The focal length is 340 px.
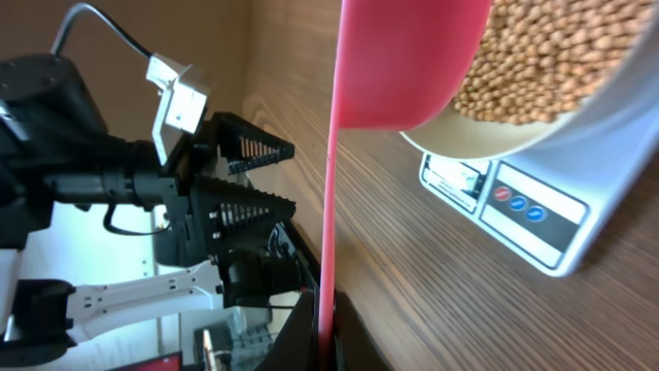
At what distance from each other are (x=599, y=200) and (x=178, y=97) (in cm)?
28.2

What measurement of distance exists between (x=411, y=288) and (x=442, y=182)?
0.454 ft

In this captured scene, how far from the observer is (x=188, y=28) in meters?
0.799

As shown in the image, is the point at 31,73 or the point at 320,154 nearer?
the point at 31,73

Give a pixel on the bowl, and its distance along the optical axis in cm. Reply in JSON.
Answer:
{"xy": [618, 98], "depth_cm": 16.9}

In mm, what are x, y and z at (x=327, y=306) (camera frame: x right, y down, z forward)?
(0, 28, 77)

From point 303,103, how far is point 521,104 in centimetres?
43.4

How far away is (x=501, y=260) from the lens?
27.8 centimetres

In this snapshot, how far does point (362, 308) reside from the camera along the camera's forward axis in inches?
18.43

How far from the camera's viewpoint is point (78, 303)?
1.412 feet

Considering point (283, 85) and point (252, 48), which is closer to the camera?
point (283, 85)

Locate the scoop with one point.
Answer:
(401, 62)

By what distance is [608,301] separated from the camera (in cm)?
21.5

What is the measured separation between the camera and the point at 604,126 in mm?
183

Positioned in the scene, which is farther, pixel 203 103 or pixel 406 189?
pixel 406 189

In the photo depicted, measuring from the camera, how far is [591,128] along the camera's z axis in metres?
0.184

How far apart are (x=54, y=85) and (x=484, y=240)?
350 millimetres

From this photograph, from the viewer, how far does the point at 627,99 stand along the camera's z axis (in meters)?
0.169

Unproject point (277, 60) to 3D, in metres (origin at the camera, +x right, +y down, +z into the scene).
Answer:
(-0.101, -0.262, 0.698)
